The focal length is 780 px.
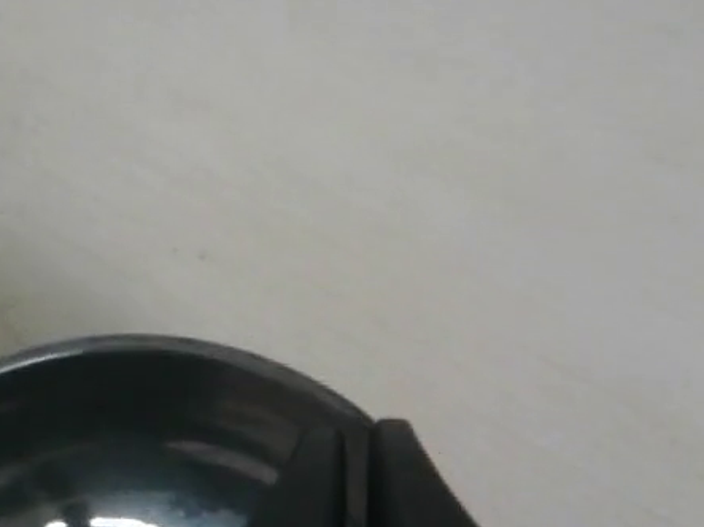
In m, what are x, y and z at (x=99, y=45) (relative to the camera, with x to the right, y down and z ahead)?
(-0.083, -0.072, 0.262)

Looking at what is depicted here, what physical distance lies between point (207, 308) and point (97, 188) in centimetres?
5.4

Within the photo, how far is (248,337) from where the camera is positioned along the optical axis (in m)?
0.22

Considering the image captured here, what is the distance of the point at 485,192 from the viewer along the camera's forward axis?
0.23 m

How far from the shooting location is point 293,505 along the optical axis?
9.0cm

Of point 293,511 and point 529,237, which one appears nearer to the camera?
point 293,511

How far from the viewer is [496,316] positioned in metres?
0.22

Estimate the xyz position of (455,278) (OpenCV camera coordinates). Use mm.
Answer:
(30, 4, 223)

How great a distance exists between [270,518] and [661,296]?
6.34 inches

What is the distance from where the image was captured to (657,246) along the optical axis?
22.2 cm

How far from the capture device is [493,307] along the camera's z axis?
0.719 ft

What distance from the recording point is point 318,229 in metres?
0.23

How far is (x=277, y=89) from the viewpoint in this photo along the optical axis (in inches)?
9.87

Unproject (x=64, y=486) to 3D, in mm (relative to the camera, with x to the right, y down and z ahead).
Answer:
(-57, 44, 156)

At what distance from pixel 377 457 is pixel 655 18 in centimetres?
20.2

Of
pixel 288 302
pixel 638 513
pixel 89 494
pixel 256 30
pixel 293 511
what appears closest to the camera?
pixel 293 511

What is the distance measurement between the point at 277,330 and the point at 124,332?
0.04 meters

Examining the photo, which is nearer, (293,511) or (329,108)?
(293,511)

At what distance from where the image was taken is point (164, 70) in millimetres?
256

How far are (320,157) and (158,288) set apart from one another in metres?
0.06

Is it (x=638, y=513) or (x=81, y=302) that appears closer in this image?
(x=638, y=513)

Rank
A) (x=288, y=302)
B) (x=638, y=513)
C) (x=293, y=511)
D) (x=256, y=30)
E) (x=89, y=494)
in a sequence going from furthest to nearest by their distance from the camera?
(x=256, y=30), (x=288, y=302), (x=638, y=513), (x=89, y=494), (x=293, y=511)

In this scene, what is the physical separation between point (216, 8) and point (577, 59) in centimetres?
11.9
